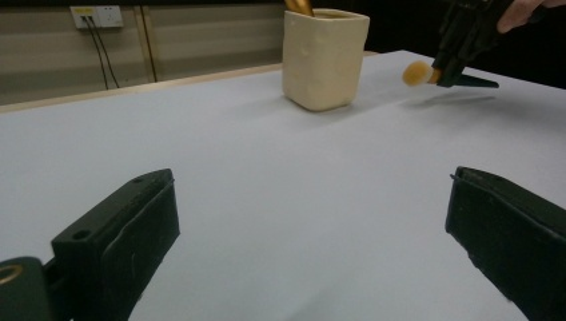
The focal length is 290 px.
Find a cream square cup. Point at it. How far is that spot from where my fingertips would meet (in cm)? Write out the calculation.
Where the fingertips would meet: pixel (308, 180), depth ≈ 11.4 cm
Cream square cup: pixel (325, 36), depth ≈ 31.1 cm
Ahead = object depth − fingertip depth = 31.1 − 11.4 = 19.7 cm
Right of the fingertips ≈ 3.5 cm
Down from the fingertips ≈ -14.1 cm
Straight-line distance = √(ahead² + right² + down²) = √(19.7² + 3.5² + (-14.1)²) = 24.5 cm
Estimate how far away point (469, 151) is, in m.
0.308
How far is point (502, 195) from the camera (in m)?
0.075
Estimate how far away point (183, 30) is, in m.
1.395
